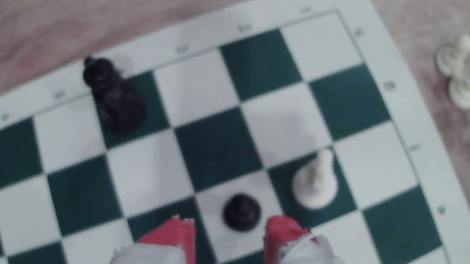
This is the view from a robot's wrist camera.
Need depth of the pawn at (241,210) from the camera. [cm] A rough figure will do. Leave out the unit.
22
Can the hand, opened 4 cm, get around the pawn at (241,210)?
Yep.
